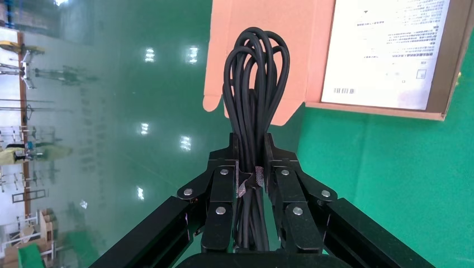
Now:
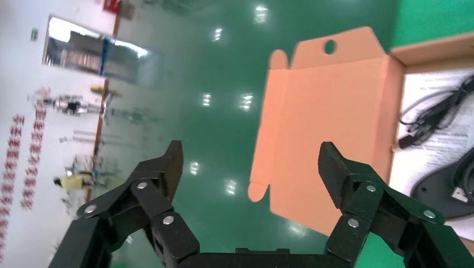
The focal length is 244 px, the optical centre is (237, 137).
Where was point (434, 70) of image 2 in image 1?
out of view
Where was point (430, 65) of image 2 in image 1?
out of view
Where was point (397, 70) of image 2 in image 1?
out of view
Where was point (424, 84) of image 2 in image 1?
out of view
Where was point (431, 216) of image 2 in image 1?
on the gripper
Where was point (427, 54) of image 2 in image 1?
out of view
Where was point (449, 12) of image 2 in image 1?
out of view
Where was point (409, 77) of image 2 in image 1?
out of view
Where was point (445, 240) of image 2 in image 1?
on the gripper
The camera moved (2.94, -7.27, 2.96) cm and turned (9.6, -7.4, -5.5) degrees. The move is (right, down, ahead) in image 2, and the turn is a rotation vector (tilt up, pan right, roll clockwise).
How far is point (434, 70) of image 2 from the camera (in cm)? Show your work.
Match in image 1: out of view, so can't triangulate
Depth by eye ≈ 30.7 cm
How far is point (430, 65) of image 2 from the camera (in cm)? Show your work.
Match in image 1: out of view, so can't triangulate
Depth by eye ≈ 31.1 cm
